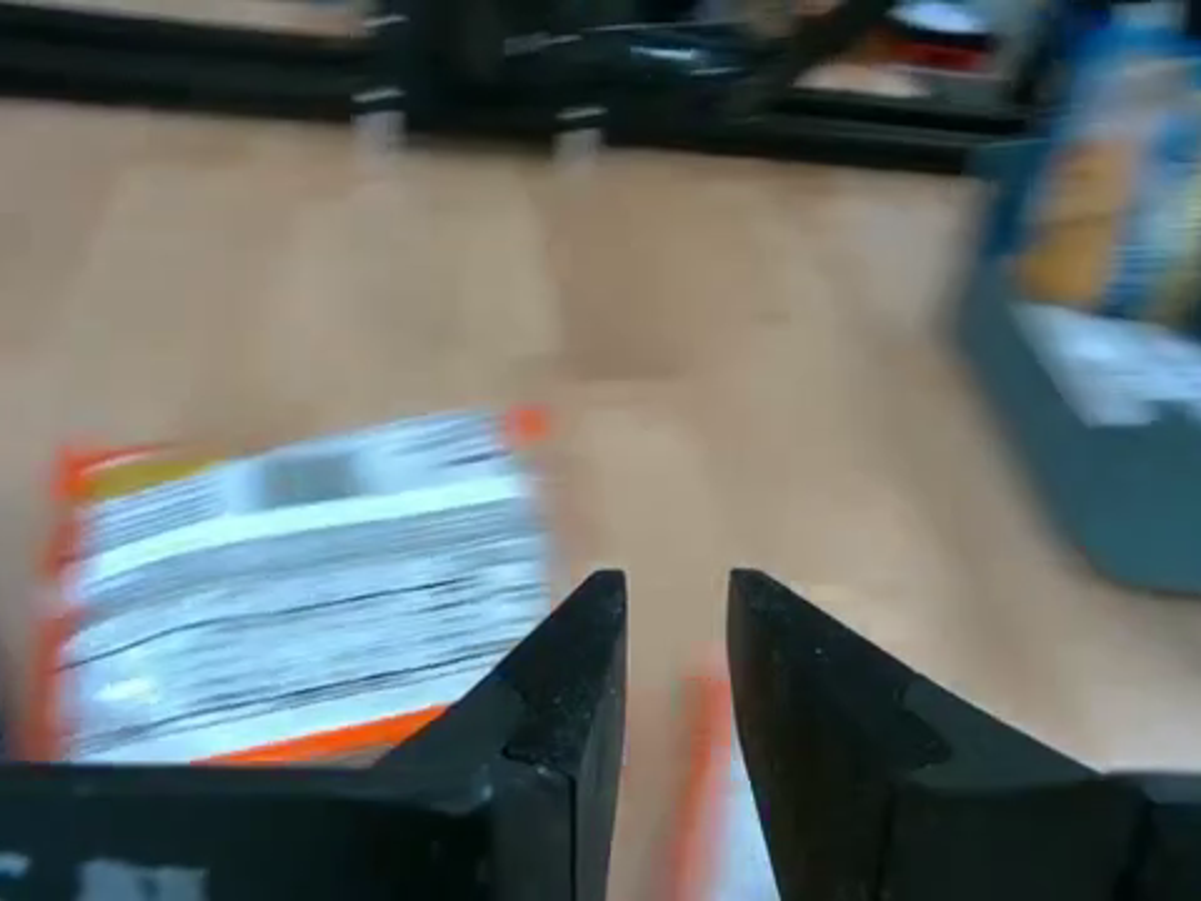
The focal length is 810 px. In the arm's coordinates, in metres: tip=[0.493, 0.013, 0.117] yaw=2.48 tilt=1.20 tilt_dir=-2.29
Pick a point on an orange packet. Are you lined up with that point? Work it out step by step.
Orange packet: at (301, 589)
Where the gripper would land if it went straight down: below the picture
Gap right in the picture ≈ -0.072 m
Gap up in the picture ≈ 0.059 m
Picture right, in the arm's axes = (cos(yaw), sin(yaw)) = (cos(2.48), sin(2.48)) = (-0.789, 0.614)
Picture up, in the arm's axes = (-sin(yaw), cos(yaw)) = (-0.614, -0.789)
Move = gap right * picture right + gap up * picture up = -0.072 * (-0.789, 0.614) + 0.059 * (-0.614, -0.789) = (0.021, -0.091) m
New position = tip + move = (0.493, 0.013) + (0.021, -0.091) = (0.514, -0.078) m
Length of the move = sqrt(0.021^2 + (-0.091)^2) = 0.093 m
Lined up (within 0.02 m)? 0.093 >= 0.02, so no
